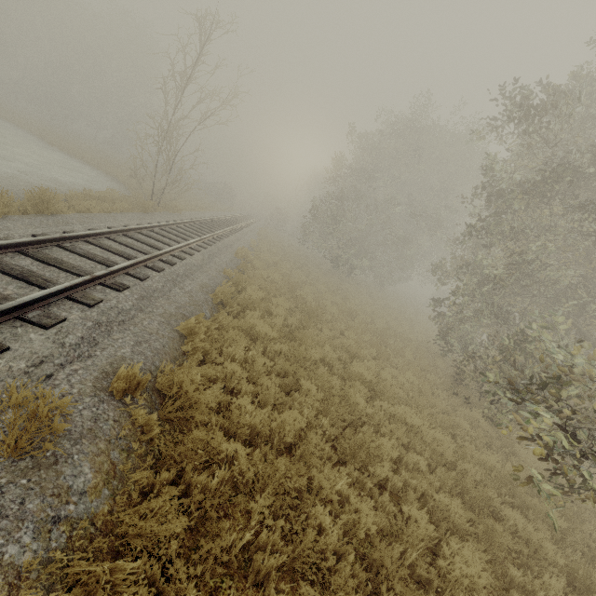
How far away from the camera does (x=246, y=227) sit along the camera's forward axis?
88.5 feet

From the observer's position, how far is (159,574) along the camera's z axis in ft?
9.09

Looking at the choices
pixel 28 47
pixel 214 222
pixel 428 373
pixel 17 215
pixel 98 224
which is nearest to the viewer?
pixel 17 215

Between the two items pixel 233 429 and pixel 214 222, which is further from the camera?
pixel 214 222

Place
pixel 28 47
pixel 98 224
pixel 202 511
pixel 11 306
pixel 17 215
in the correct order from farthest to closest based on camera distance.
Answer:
pixel 28 47 > pixel 98 224 > pixel 17 215 > pixel 11 306 > pixel 202 511

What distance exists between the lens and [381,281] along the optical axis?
30.7m

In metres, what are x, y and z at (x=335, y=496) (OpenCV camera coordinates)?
(0.52, 2.74, 4.11)

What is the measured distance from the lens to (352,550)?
3.60 metres

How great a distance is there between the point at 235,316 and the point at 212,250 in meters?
5.04

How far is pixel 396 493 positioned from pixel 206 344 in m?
4.59

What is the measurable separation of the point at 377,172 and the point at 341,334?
1762 cm

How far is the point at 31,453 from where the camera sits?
8.95 feet

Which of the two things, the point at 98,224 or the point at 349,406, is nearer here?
the point at 349,406

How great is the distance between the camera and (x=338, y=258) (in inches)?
920

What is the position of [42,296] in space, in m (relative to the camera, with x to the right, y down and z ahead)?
(-3.87, -0.02, 4.51)

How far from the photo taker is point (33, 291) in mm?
4895

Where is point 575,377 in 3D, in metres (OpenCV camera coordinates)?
(5.04, 1.44, 5.40)

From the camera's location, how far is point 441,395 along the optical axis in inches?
405

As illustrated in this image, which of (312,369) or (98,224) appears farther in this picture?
(98,224)

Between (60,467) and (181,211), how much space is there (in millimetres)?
18419

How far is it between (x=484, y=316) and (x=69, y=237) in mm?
13834

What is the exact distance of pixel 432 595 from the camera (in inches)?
146
